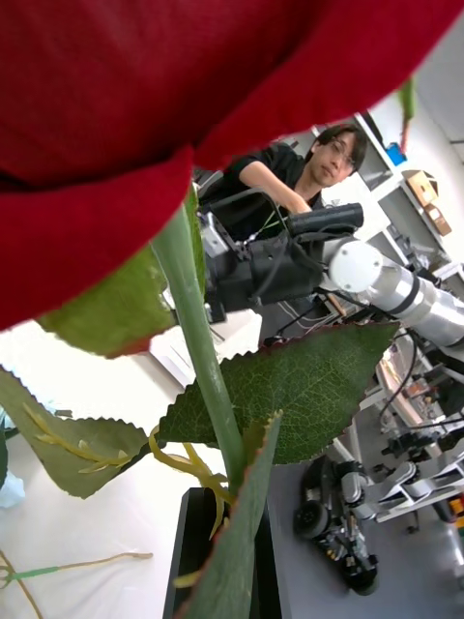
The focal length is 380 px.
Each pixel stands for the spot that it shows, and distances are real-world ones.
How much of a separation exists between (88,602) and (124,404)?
24.1 centimetres

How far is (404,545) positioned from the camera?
3.122 meters

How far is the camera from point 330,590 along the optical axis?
1992 millimetres

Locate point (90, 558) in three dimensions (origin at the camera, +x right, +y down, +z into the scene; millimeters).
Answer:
(-148, 264, 398)

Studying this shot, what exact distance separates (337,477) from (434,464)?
0.586 m

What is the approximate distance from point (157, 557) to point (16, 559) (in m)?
0.173

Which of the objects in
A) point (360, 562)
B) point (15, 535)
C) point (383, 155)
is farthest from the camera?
point (383, 155)

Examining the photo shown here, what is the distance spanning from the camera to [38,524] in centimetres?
37.7

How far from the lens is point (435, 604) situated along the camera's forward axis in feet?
9.673

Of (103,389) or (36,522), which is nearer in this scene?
(36,522)

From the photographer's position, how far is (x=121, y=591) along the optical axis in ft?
1.324

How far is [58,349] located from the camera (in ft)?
1.717

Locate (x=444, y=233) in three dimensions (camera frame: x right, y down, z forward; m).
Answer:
(2.789, -0.994, 4.899)

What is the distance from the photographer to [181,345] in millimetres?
761

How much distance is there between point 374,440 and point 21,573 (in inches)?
159.68

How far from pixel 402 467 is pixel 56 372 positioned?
84.66 inches

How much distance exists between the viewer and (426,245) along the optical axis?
5.175 m

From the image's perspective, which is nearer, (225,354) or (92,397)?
(92,397)

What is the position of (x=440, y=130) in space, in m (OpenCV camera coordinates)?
(2.683, -2.297, 4.785)

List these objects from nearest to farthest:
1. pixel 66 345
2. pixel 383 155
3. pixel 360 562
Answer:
pixel 66 345
pixel 360 562
pixel 383 155

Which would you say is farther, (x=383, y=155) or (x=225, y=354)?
(x=383, y=155)

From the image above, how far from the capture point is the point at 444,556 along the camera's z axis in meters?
3.774

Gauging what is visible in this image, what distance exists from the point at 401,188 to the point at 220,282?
5376mm
